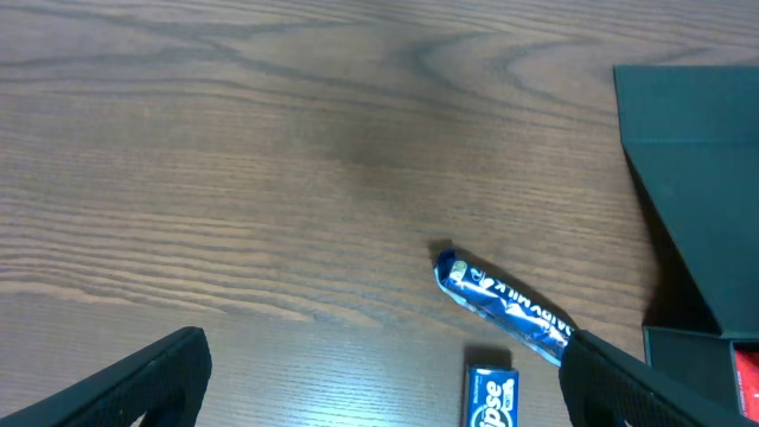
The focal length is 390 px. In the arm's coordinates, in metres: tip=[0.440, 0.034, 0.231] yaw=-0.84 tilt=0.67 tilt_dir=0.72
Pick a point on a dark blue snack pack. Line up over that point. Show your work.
Dark blue snack pack: at (491, 297)
Going straight down, the gripper lands at: (379, 312)
Error right in the picture ≈ 0.088 m
Error up in the picture ≈ 0.013 m
Picture right, in the arm's axes = (cos(yaw), sin(yaw)) = (cos(-0.84), sin(-0.84)) = (0.667, -0.745)
Picture up, in the arm's axes = (-sin(yaw), cos(yaw)) = (0.745, 0.667)
Move = error right · picture right + error up · picture up = 0.088 · (0.667, -0.745) + 0.013 · (0.745, 0.667) = (0.068, -0.057) m
Target = tip + move = (0.440, 0.034) + (0.068, -0.057) = (0.508, -0.023) m
Distance to move = √(0.068² + (-0.057)²) = 0.089 m
Lined up before the move (within 0.02 m)? 0.089 ≥ 0.02, so no
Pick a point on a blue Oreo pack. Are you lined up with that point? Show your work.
Blue Oreo pack: at (491, 381)
Going straight down, the gripper lands at: (379, 312)
Error right in the picture ≈ 0.087 m
Error up in the picture ≈ -0.051 m
Picture right, in the arm's axes = (cos(yaw), sin(yaw)) = (cos(-0.84), sin(-0.84)) = (0.667, -0.745)
Picture up, in the arm's axes = (-sin(yaw), cos(yaw)) = (0.745, 0.667)
Move = error right · picture right + error up · picture up = 0.087 · (0.667, -0.745) + (-0.051) · (0.745, 0.667) = (0.020, -0.099) m
Target = tip + move = (0.440, 0.034) + (0.020, -0.099) = (0.460, -0.065) m
Distance to move = √(0.020² + (-0.099)²) = 0.101 m
Lined up (within 0.02 m)? 0.101 ≥ 0.02, so no
